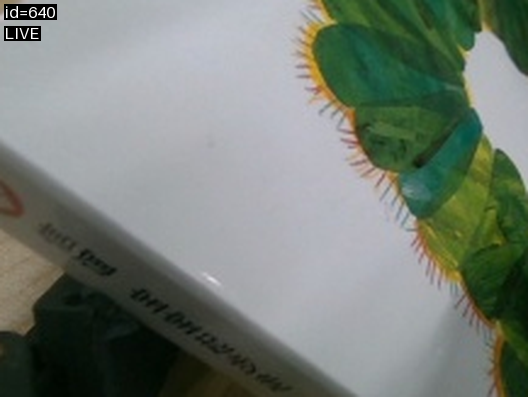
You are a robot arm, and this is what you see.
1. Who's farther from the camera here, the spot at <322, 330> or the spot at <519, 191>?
The spot at <519, 191>
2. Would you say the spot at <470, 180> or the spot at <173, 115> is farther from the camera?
The spot at <470, 180>
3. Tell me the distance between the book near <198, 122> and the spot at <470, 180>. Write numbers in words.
Five centimetres
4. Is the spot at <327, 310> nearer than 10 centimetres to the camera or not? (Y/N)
Y
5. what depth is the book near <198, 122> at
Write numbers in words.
Seven centimetres
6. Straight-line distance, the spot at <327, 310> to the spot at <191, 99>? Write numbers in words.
Three centimetres
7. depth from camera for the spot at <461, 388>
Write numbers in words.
Seven centimetres
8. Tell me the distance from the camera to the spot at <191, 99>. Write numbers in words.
Seven centimetres
